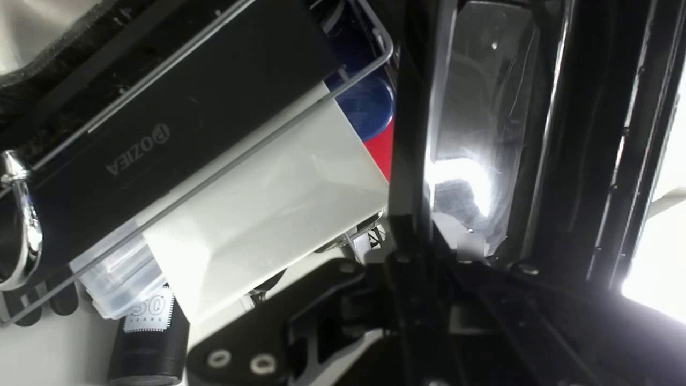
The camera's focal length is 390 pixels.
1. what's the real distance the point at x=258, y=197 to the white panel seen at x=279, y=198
1.8 cm
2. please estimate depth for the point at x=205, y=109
29.3 cm
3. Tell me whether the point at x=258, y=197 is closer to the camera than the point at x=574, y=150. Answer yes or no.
No
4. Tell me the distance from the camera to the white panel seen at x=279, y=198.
29.6 cm
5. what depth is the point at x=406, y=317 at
9.2 cm
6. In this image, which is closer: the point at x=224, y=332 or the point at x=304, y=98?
The point at x=224, y=332
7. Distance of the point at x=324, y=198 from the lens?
28.5 cm
